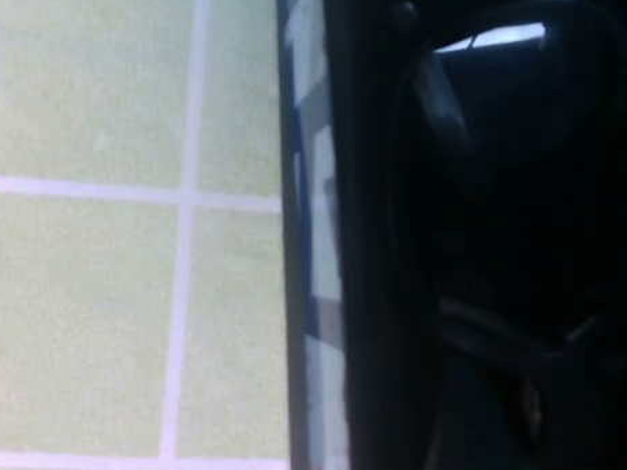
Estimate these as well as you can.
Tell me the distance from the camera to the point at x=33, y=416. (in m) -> 0.146 meters.
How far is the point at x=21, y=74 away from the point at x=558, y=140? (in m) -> Looks like 0.093 meters.
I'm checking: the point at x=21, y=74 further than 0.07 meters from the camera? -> Yes.
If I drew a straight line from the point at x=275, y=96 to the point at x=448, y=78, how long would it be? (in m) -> Approximately 0.034 meters.
